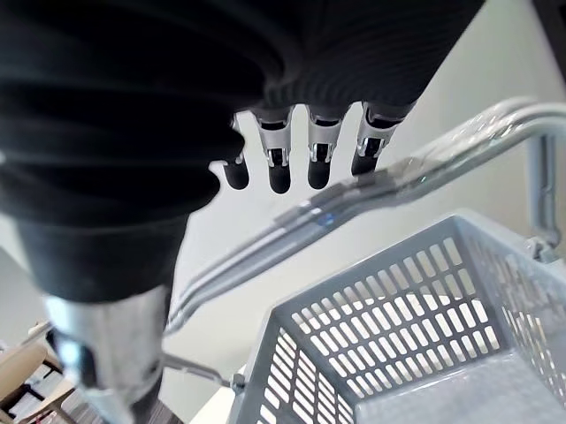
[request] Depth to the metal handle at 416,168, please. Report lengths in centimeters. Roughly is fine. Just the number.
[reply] 13
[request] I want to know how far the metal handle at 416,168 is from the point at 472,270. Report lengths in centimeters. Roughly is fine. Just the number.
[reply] 23
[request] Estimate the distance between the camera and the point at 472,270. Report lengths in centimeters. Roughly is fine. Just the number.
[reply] 29
